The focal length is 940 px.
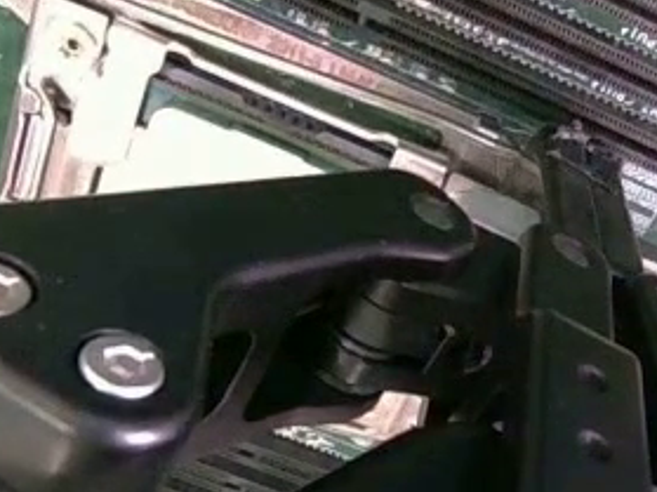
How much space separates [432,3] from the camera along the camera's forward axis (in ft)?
0.47

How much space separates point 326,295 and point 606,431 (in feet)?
0.12

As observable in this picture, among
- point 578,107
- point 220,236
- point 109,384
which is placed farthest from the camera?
point 578,107

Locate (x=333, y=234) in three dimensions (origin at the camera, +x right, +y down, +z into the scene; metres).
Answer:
(0.001, -0.001, 0.101)

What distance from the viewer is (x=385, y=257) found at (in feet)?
0.34

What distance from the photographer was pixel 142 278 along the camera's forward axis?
8.5 centimetres

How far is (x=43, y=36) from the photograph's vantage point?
15.9 centimetres

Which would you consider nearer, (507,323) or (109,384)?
(109,384)

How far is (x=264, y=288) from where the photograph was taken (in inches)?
3.67

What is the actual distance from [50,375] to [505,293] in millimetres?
58

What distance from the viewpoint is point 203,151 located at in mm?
160

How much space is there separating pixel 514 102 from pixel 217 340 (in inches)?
2.88

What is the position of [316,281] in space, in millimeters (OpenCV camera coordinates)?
(-1, 4, 99)

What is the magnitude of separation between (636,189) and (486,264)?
5.4cm

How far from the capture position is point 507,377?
0.300 ft

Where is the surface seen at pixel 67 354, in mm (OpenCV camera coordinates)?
(-19, 8, 74)

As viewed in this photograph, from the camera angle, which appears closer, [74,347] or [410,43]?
[74,347]

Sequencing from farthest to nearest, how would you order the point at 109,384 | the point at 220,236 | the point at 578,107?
1. the point at 578,107
2. the point at 220,236
3. the point at 109,384

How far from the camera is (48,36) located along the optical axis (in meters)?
0.16

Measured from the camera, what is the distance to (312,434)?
195 mm

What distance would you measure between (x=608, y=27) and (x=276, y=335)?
77 mm

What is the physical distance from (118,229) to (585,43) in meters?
0.09

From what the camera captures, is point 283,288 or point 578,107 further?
point 578,107
